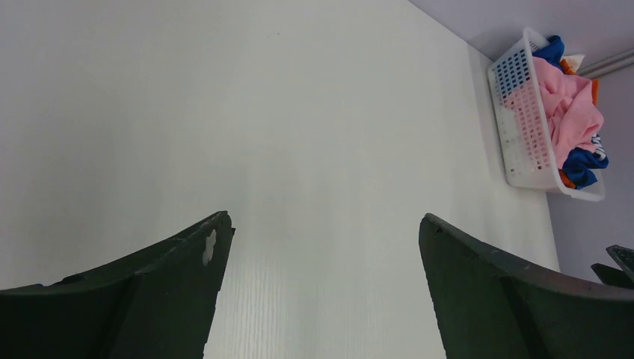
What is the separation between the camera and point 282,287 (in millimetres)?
331

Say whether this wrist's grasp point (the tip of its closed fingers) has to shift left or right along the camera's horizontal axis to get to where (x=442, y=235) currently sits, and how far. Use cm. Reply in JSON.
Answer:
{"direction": "right", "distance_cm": 4.4}

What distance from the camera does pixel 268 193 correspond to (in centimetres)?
34.6

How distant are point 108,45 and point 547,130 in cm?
67.6

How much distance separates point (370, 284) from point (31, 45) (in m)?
0.403

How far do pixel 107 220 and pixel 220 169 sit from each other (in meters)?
0.105

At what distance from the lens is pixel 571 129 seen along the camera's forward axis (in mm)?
586

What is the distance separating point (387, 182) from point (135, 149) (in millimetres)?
313

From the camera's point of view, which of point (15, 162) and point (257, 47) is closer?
point (15, 162)

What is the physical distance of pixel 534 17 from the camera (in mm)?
651

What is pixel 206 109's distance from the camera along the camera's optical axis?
328mm

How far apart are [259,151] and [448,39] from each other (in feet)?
1.703

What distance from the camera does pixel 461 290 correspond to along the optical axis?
0.334ft

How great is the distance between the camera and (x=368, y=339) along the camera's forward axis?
0.379 metres

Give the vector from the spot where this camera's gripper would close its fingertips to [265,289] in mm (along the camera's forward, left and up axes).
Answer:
(171, 57, -90)

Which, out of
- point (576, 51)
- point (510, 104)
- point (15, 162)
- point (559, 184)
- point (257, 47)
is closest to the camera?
point (15, 162)

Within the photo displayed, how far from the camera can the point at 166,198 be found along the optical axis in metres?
0.287

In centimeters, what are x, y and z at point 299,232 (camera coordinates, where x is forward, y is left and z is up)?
(35.7, 2.5, -5.8)

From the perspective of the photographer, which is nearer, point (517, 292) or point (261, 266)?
point (517, 292)

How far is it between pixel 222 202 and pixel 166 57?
15.2 cm

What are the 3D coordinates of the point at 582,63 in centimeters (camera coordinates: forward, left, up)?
(78.9, -64.4, 28.6)

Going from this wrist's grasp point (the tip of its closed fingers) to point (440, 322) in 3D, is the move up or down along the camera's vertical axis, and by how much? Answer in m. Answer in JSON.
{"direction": "down", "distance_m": 0.035}

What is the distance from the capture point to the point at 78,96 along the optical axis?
0.265m

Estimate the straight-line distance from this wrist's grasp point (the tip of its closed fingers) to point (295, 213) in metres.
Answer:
0.214

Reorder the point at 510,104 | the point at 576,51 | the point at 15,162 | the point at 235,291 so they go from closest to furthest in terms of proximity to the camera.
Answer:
the point at 15,162 → the point at 235,291 → the point at 510,104 → the point at 576,51

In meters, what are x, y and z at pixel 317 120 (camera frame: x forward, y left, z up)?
(0.409, 0.006, 0.075)

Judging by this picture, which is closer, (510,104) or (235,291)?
(235,291)
